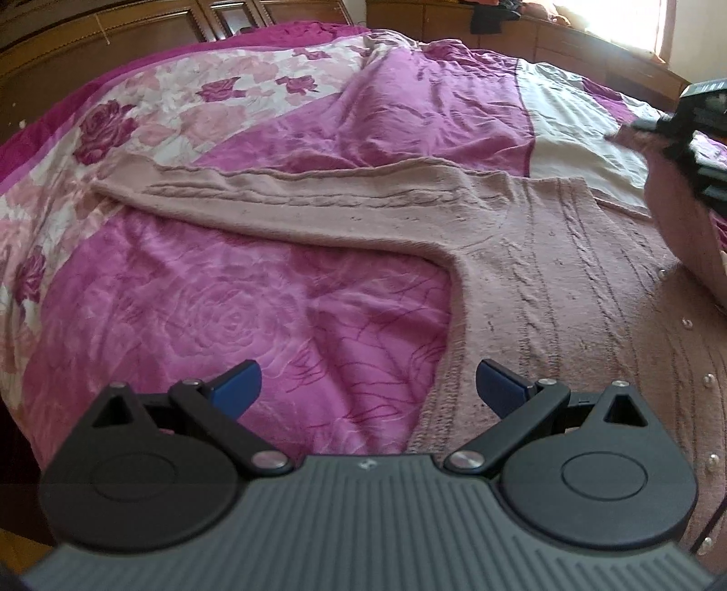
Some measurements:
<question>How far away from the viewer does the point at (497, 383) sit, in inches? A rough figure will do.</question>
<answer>5 inches.</answer>
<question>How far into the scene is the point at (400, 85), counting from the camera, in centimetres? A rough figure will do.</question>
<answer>56 centimetres.</answer>
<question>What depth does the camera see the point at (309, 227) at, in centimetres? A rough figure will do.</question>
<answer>28 centimetres.</answer>
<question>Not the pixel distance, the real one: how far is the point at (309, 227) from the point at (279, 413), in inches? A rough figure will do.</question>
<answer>7 inches.</answer>
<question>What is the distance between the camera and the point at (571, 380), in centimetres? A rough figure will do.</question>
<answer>18 centimetres.</answer>
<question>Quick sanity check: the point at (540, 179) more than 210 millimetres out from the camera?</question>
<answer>Yes.</answer>
